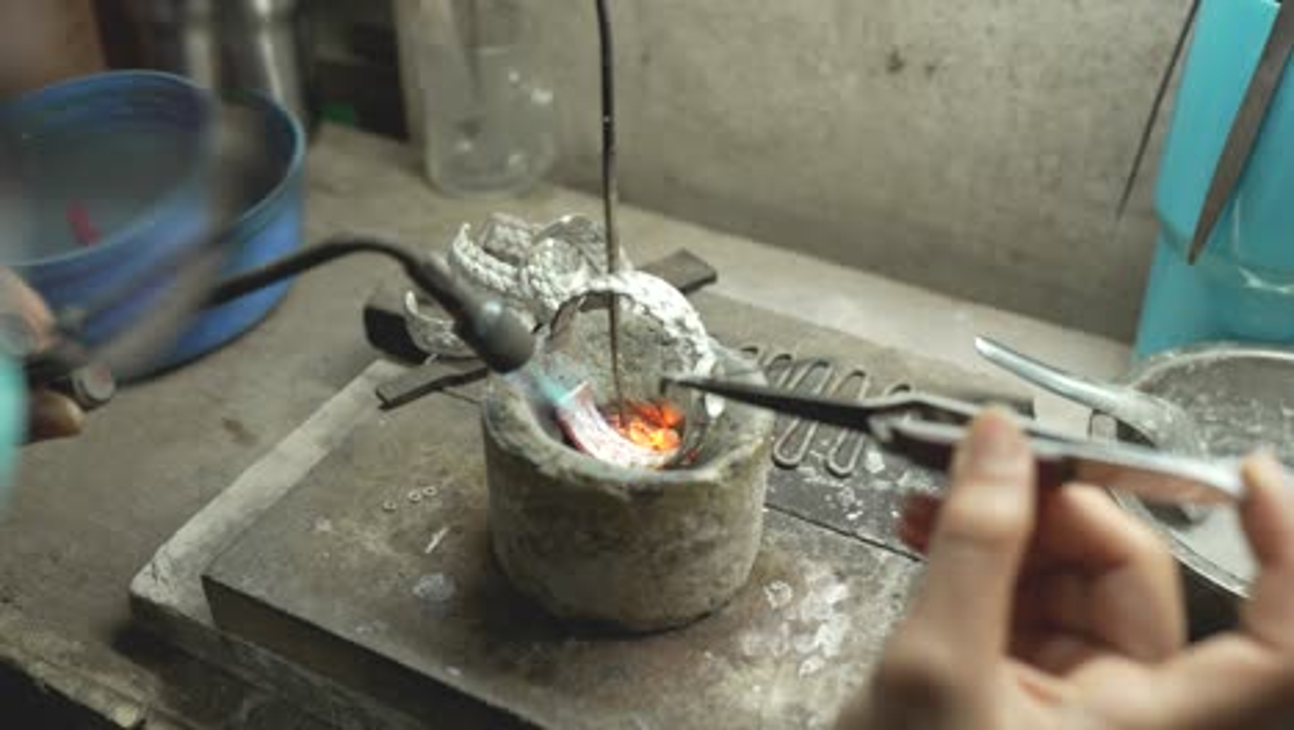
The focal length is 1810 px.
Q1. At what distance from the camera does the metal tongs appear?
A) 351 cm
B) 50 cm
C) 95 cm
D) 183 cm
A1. B) 50 cm

